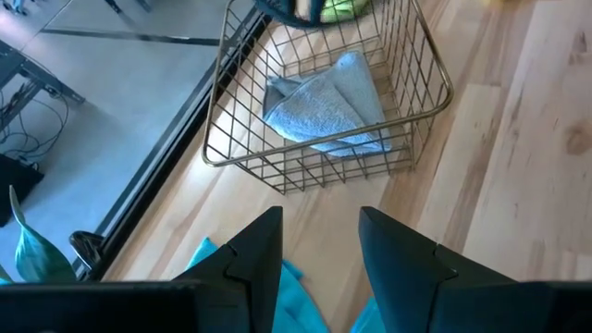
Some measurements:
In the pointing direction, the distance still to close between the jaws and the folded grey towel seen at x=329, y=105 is 25 cm.
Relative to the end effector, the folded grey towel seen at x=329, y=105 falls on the right.
